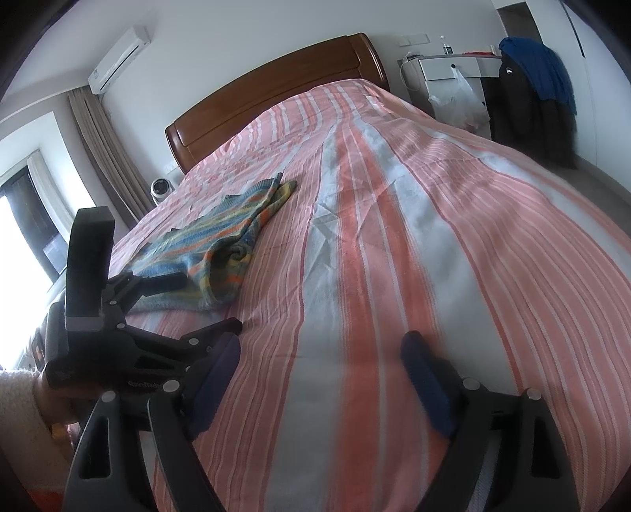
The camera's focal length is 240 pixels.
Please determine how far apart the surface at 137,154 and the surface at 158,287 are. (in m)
About 2.764 m, straight-line.
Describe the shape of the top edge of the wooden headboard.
gently curved arch
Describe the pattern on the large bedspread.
pink and white stripes
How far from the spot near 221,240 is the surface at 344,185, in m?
About 0.140 m.
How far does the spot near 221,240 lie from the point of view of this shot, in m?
0.218 m or so.
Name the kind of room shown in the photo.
a bedroom
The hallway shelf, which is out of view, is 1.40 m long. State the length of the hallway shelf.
1.40 m
